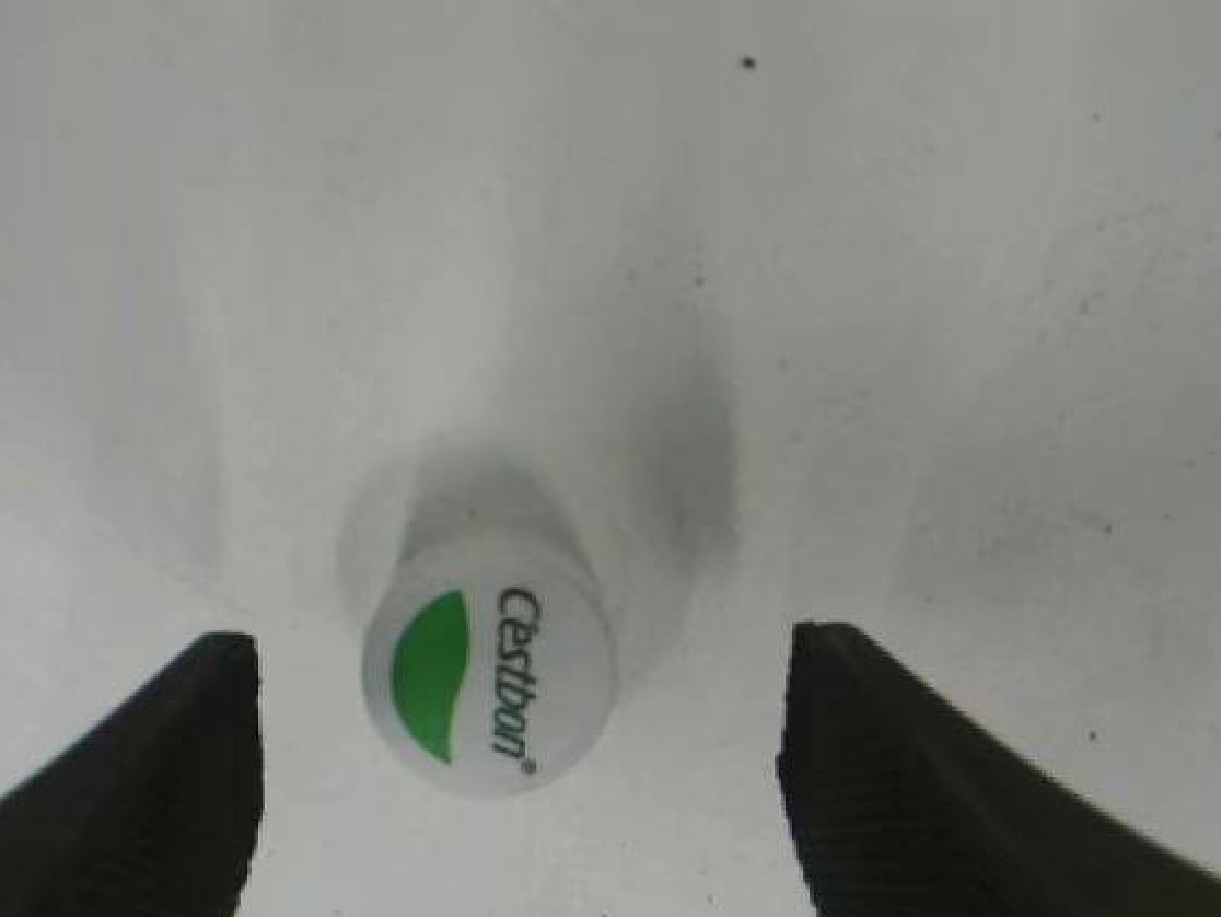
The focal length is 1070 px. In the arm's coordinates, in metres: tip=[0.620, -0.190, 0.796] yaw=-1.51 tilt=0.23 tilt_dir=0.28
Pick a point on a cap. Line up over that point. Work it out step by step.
Cap: pixel (489, 668)
Spot straight below the gripper: (527, 693)
Error right in the picture ≈ -0.005 m
Error up in the picture ≈ 0.002 m
Picture right, in the arm's axes = (cos(yaw), sin(yaw)) = (cos(-1.51), sin(-1.51)) = (0.061, -0.998)
Picture up, in the arm's axes = (-sin(yaw), cos(yaw)) = (0.998, 0.061)
Move = error right × picture right + error up × picture up = -0.005 × (0.061, -0.998) + 0.002 × (0.998, 0.061) = (0.002, 0.005) m
New position = tip + move = (0.620, -0.190) + (0.002, 0.005) = (0.622, -0.185) m
Distance to move = √(0.002² + 0.005²) = 0.005 m
Lined up before moving (within 0.02 m)? 0.005 < 0.02, so yes
